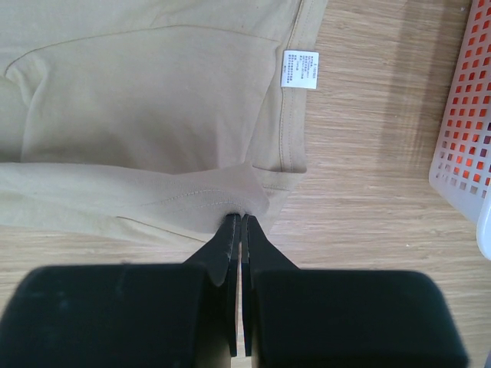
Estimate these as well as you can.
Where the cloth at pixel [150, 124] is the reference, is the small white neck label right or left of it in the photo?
right

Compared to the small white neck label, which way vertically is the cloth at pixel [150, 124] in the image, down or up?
down

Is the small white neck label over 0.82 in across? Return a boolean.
True

